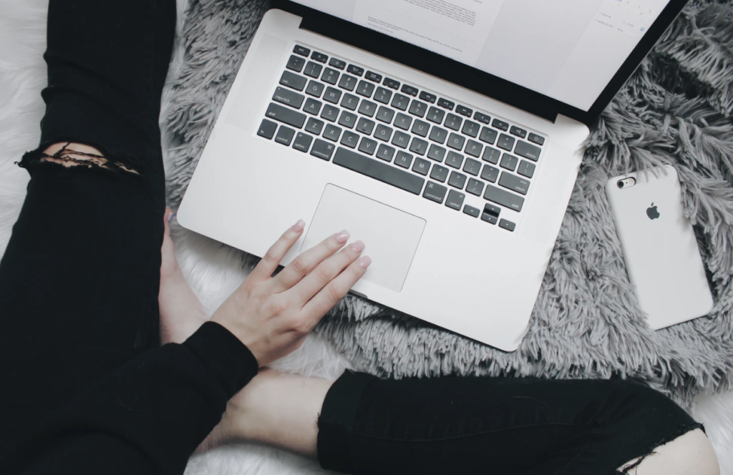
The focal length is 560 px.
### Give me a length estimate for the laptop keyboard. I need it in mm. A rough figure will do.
264 millimeters.

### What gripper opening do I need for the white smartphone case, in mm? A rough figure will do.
76 millimeters.

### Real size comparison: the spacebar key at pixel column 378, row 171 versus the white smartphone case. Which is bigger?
The white smartphone case.

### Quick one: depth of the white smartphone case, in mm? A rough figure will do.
586 millimeters.

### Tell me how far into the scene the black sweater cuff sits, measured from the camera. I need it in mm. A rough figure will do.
530 millimeters.

